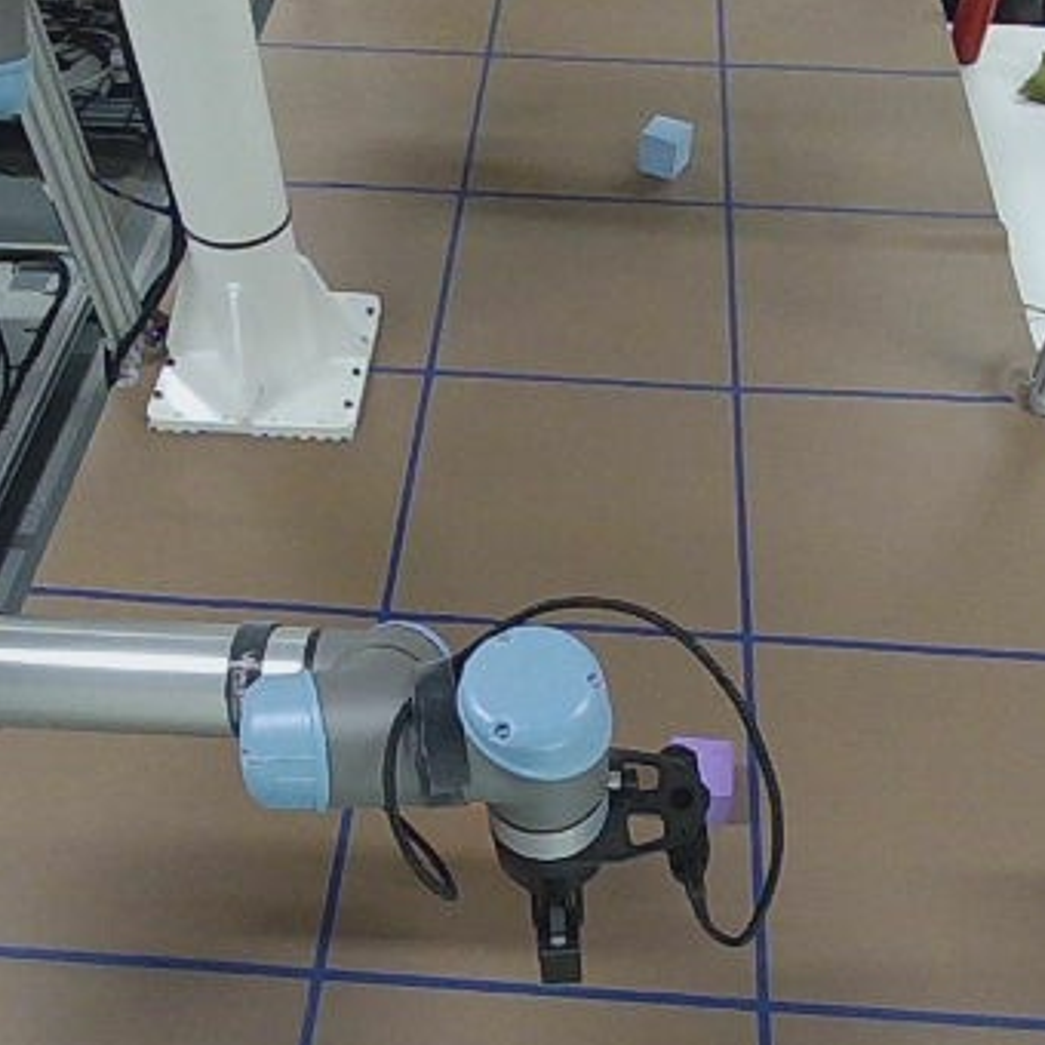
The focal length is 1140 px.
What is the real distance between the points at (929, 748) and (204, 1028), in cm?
74.4
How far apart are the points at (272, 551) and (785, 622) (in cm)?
58.5
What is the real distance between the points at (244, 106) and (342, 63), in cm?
88.9
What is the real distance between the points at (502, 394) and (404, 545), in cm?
27.2
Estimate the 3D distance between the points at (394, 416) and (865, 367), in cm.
61.9
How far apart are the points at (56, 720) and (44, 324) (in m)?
2.21
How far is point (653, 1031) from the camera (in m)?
0.99
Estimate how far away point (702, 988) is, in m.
1.01
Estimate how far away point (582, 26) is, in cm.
199.6
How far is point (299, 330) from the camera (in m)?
1.40
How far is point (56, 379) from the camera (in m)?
2.56
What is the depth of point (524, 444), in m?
1.40
